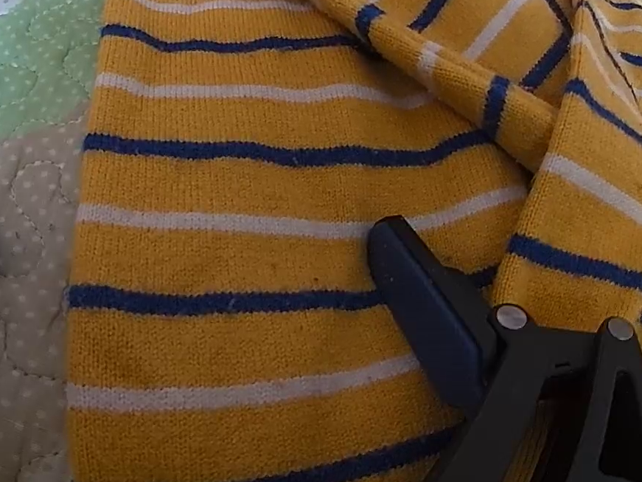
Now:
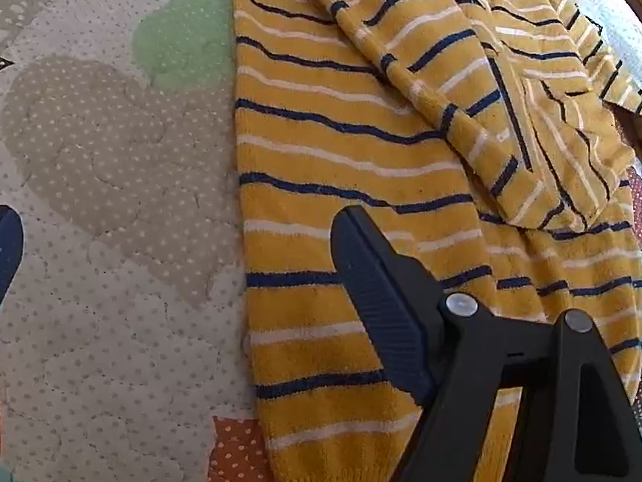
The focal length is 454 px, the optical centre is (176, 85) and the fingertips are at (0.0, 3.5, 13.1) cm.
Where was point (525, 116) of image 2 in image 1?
[609, 61]
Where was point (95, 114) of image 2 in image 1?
out of view
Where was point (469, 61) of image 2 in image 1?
out of view
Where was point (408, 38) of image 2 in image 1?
out of view
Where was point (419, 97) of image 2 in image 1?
[436, 73]
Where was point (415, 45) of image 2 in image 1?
out of view
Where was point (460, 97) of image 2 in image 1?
[507, 60]
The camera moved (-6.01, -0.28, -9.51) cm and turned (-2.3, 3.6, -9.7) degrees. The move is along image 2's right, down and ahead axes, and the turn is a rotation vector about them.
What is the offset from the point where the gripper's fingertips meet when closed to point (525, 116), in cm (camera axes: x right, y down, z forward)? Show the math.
In image 1: (609, 61)
Lens distortion: too large to triangulate
Estimated depth ≈ 21.2 cm
Right of the camera ≈ 20.9 cm
Down from the camera ≈ 1.8 cm
Offset = (right, down, depth) − fingertips = (20.9, 1.8, 21.2) − (0.0, 3.5, 13.1) = (20.9, -1.7, 8.1) cm
Would the fingertips close on that exact spot? no
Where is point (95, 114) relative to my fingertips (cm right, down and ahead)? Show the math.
In image 1: out of view, so can't triangulate
Estimated depth ≈ 19.4 cm
Right of the camera = (x − centre x) × depth / focal length = (95 − 176) × 19.4 / 454 = -3.5 cm
Down from the camera = (y − centre y) × depth / focal length = (114 − 85) × 19.4 / 454 = 1.2 cm
Offset = (right, down, depth) − fingertips = (-3.5, 1.2, 19.4) − (0.0, 3.5, 13.1) = (-3.5, -2.3, 6.3) cm
Would the fingertips close on that exact spot? no
